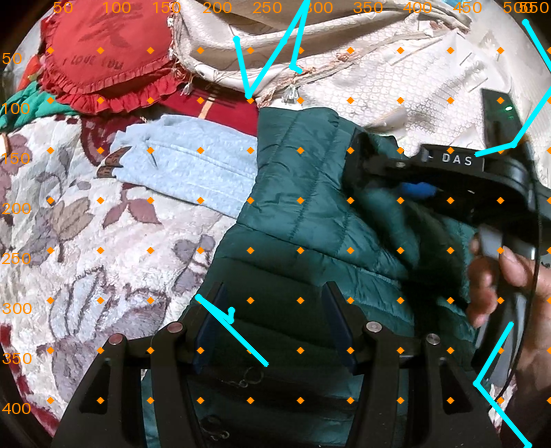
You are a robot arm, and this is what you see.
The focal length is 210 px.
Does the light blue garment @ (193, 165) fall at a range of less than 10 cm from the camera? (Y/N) N
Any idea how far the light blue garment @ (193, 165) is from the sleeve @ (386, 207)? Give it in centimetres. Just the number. 22
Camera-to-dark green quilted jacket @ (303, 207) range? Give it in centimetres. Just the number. 20
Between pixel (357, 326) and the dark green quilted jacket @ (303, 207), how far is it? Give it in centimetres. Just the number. 14
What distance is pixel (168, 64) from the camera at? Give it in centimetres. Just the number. 26
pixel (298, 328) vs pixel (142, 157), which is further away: pixel (142, 157)
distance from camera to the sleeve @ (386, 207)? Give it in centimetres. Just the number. 19
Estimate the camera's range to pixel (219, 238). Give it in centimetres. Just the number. 21
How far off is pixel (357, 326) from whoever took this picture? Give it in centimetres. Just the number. 8
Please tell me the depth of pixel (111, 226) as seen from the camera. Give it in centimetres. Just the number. 18
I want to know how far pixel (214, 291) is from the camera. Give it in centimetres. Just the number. 10
